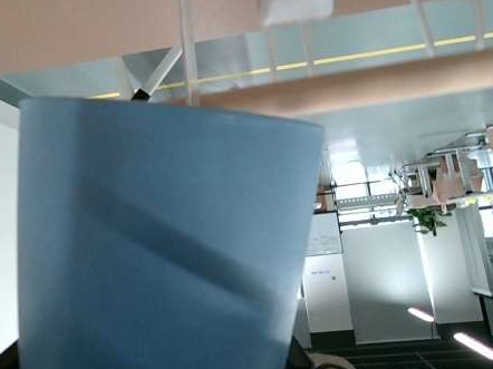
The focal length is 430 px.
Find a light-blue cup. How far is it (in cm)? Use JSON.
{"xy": [166, 262], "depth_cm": 8.0}
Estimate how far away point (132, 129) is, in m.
0.077
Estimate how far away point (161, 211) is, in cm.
7.9
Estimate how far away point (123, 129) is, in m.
0.077
